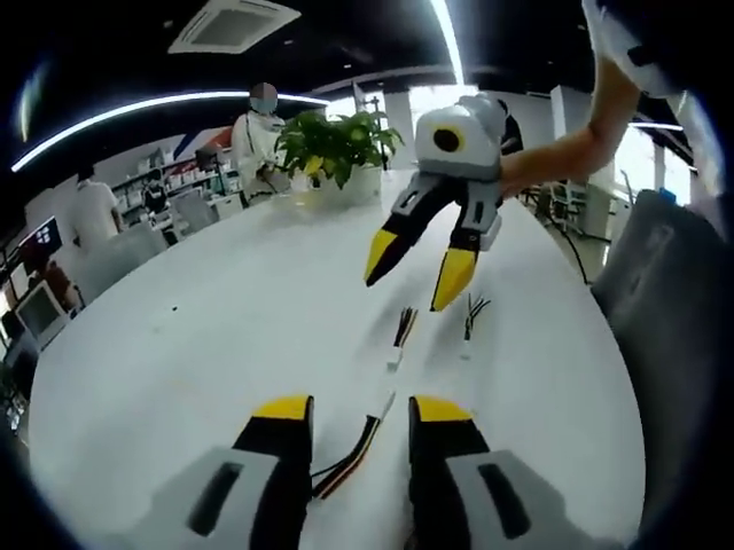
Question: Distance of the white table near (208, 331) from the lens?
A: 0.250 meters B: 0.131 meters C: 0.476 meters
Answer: A

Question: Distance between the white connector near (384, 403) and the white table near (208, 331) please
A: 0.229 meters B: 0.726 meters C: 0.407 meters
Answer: A

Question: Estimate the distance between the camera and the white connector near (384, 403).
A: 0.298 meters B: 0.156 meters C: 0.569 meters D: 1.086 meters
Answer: B

